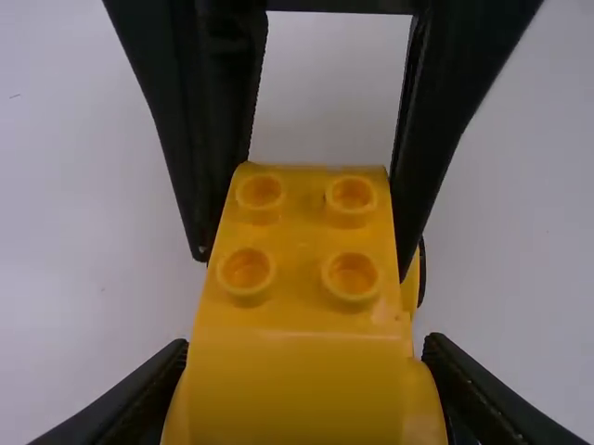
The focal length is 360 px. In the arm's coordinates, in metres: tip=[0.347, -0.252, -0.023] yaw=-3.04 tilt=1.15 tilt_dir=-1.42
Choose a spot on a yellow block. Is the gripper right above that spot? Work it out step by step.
Yellow block: pixel (300, 354)
Spot straight below the gripper: (306, 357)
Offset right in the picture ≈ 0.004 m
Offset up in the picture ≈ -0.013 m
Picture right, in the arm's axes = (cos(yaw), sin(yaw)) = (cos(-3.04), sin(-3.04)) = (-0.995, -0.101)
Picture up, in the arm's axes = (-sin(yaw), cos(yaw)) = (0.101, -0.995)
Move = offset right × picture right + offset up × picture up = 0.004 × (-0.995, -0.101) + (-0.013) × (0.101, -0.995) = (-0.005, 0.013) m
New position = tip + move = (0.347, -0.252) + (-0.005, 0.013) = (0.342, -0.239) m
Length of the move = √((-0.005)² + 0.013²) = 0.014 m
Lined up (within 0.02 m)? 0.014 < 0.02, so yes
